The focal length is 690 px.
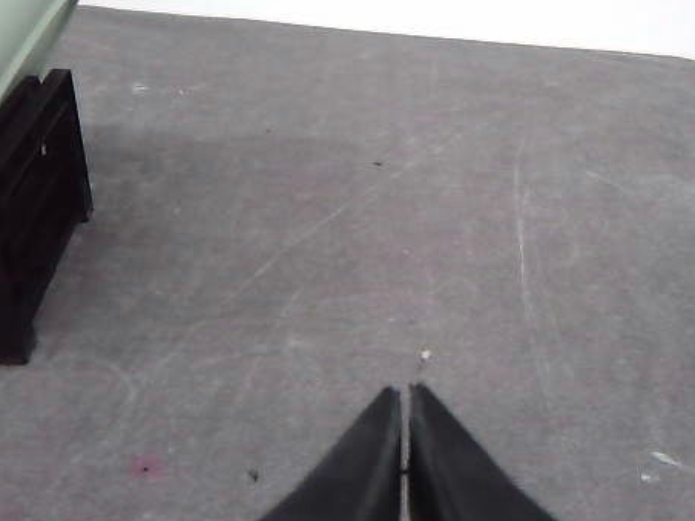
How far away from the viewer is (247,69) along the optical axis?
0.575 metres

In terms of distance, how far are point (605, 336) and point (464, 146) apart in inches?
8.14

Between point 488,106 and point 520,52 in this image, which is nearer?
point 488,106

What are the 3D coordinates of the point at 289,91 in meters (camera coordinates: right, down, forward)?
(-0.045, -0.133, 0.545)

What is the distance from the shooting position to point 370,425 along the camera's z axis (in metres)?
0.107

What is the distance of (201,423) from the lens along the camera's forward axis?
26.8 cm

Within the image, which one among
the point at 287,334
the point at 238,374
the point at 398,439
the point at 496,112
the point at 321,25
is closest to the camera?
the point at 398,439

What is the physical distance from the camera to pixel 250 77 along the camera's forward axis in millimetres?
563

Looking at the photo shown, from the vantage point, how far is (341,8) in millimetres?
674

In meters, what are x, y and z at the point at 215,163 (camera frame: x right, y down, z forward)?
(-0.082, -0.061, 0.438)

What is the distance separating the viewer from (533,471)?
0.844 feet

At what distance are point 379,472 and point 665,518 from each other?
7.81 inches

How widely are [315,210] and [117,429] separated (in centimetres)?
17.7

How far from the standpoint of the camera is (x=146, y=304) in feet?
1.062

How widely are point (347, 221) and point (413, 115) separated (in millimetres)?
169

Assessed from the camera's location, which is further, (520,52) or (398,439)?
(520,52)

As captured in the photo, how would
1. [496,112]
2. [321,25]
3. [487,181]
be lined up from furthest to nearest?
[321,25] > [496,112] > [487,181]

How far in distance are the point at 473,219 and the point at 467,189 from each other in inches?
1.47

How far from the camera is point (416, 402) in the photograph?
0.123m

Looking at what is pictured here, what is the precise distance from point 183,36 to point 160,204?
294 millimetres

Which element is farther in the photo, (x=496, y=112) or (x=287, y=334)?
(x=496, y=112)

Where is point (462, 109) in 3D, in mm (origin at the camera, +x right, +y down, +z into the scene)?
(92, -121, 547)

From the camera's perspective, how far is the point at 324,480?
0.293 feet
